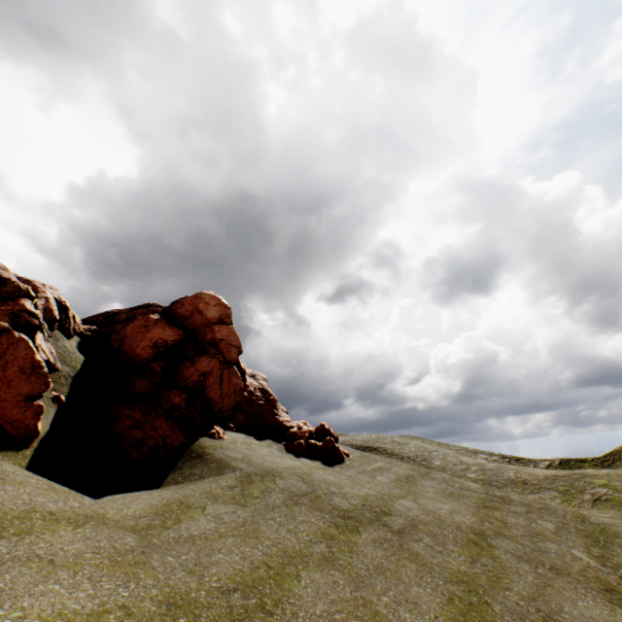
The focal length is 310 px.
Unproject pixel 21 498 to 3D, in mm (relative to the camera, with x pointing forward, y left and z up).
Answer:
(6414, 5963, -3858)

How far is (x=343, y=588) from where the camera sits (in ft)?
21.4

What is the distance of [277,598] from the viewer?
5.77m

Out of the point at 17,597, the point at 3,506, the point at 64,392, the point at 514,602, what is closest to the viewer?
the point at 17,597

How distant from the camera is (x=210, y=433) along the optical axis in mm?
14031

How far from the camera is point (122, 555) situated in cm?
566

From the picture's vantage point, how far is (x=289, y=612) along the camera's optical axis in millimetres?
5500

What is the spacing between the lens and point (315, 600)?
598 cm

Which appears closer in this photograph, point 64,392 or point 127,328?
point 64,392

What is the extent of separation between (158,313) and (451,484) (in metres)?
17.6

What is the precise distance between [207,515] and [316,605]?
3.61m

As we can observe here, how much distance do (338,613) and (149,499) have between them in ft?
18.6

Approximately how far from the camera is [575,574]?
8.73m

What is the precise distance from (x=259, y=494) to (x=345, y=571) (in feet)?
12.0

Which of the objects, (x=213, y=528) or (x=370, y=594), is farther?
(x=213, y=528)

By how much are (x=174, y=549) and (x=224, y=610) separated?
1.90 meters

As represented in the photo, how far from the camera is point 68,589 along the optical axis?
4.44 metres

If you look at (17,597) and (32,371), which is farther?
(32,371)

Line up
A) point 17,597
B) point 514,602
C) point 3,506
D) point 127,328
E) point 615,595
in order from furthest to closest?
point 127,328 → point 615,595 → point 514,602 → point 3,506 → point 17,597

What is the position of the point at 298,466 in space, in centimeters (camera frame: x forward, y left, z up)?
(1307, 51, -651)

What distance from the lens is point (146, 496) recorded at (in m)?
8.77

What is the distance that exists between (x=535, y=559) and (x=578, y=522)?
14.0ft

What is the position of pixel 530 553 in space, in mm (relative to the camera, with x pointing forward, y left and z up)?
(9445, -6656, -7364)
